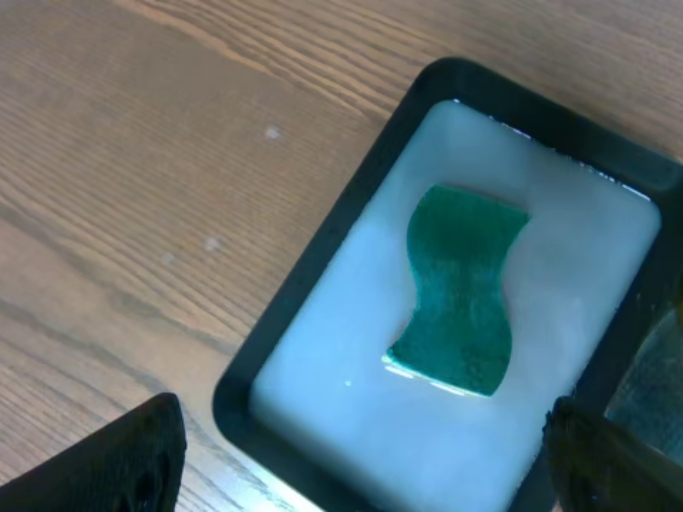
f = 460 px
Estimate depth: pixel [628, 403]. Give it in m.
About 0.265 m.
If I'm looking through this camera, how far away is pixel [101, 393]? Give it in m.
About 0.318 m.
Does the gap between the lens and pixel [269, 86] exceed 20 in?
No.
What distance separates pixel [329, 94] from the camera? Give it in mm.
About 338 mm.
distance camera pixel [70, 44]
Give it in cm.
About 38.1 cm.
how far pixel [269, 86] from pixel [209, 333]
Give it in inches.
About 7.3 in.
